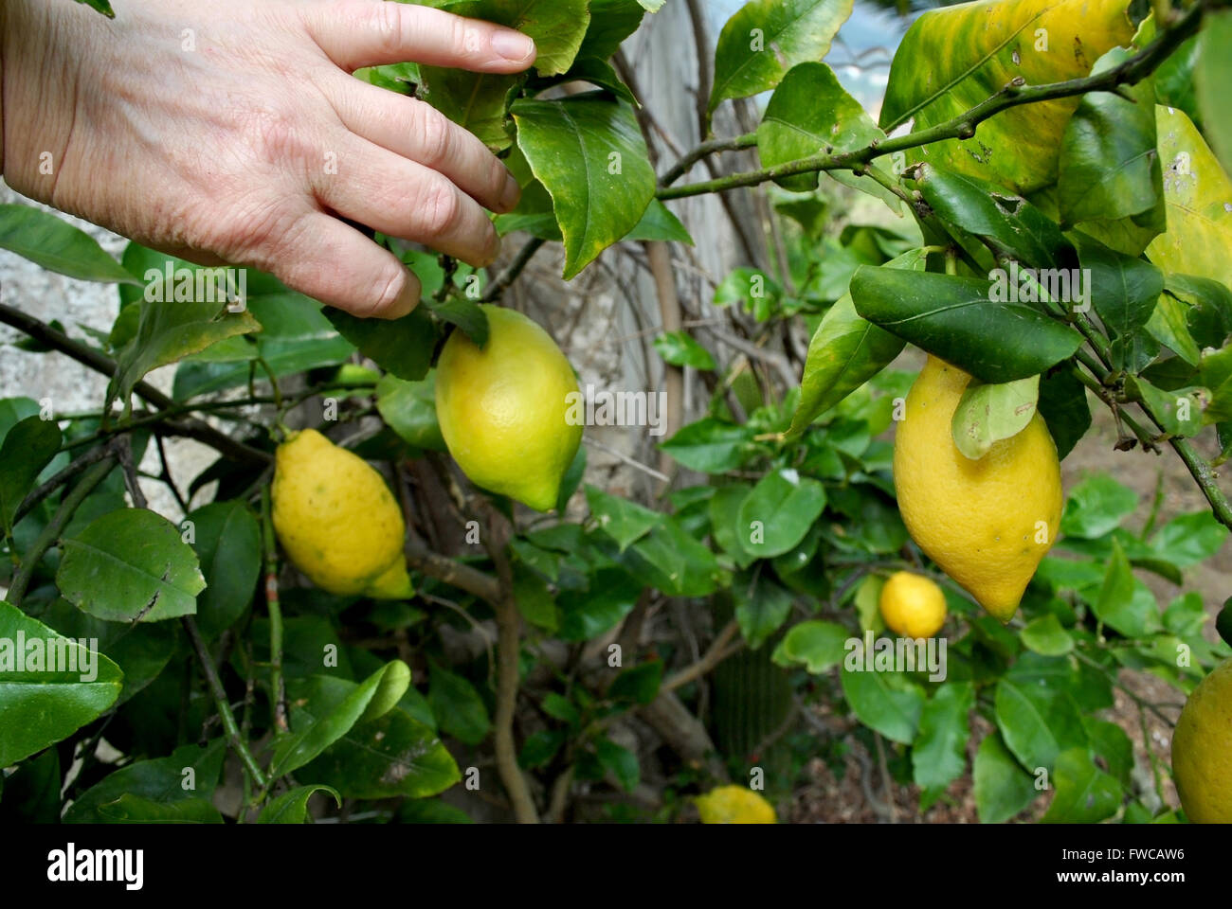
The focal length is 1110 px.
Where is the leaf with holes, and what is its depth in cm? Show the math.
Location: (131, 569)
Endpoints: (61, 561), (205, 579)
Apparent span = sqrt((205 - 61)^2 + (579 - 561)^2) = 145 px
Physical span: about 6.5 cm
Depth = focal length * physical span / apparent span = 1110 * 6.5 / 145 = 49.8 cm
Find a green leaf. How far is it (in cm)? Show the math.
Location: (961, 322)
Endpoints: (850, 285), (1067, 356)
Apparent span = sqrt((1067 - 850)^2 + (356 - 285)^2) = 228 px
Physical span: about 7.8 cm
Depth = focal length * physical span / apparent span = 1110 * 7.8 / 228 = 38.0 cm
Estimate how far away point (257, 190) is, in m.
0.414
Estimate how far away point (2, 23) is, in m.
0.419
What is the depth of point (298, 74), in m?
0.422
